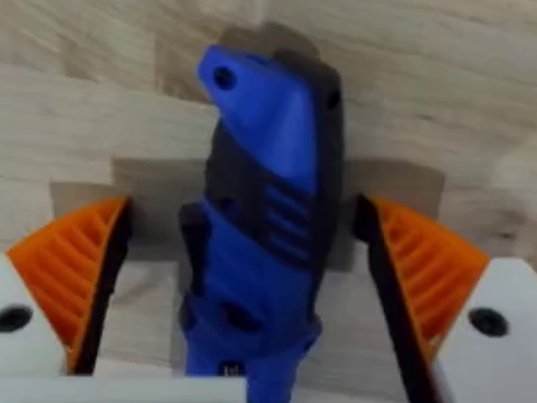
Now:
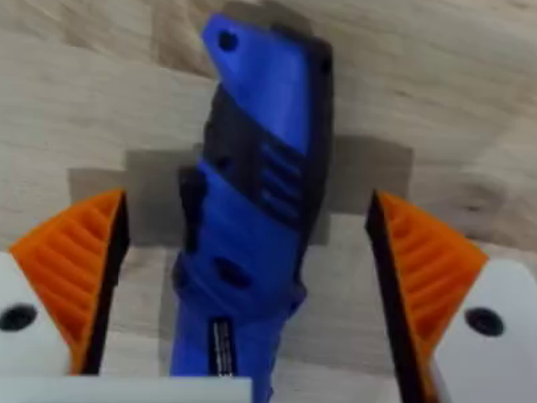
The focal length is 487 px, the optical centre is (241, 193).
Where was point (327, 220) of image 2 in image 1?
[347, 249]
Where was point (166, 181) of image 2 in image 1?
[176, 213]
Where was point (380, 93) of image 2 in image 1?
[403, 118]
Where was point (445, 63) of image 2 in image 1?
[475, 84]
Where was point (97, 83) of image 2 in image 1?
[100, 115]
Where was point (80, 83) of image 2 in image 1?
[82, 115]
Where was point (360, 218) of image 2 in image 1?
hidden
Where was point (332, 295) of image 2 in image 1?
[354, 325]
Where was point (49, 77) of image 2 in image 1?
[50, 110]
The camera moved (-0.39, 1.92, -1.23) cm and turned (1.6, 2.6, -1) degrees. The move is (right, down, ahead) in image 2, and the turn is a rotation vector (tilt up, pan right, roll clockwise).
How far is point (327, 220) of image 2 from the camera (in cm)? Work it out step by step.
Match in image 1: (347, 249)
Lens distortion: small
Without the rotation = (347, 249) rotated by (-1.6, -2.6, 1) degrees = (323, 264)
Shift in y = 264 - 220 = 44 px
Pixels from centre = 264 - 193 = 71 px
Depth = (focal length * move down - pixels from centre * move ahead) / shift = (487 * 1.92 - 71 * (-1.23)) / 44 = (935.04 - (-87.33)) / 44 = 1022.37 / 44 = 23.2 cm
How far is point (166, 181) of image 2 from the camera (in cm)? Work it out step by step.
Match in image 1: (176, 213)
Lens distortion: small
Without the rotation = (176, 213) rotated by (-1.6, -2.6, 1) degrees = (153, 225)
Shift in y = 225 - 181 = 44 px
Pixels from centre = 225 - 193 = 32 px
Depth = (focal length * move down - pixels from centre * move ahead) / shift = (487 * 1.92 - 32 * (-1.23)) / 44 = (935.04 - (-39.36)) / 44 = 974.4 / 44 = 22.1 cm
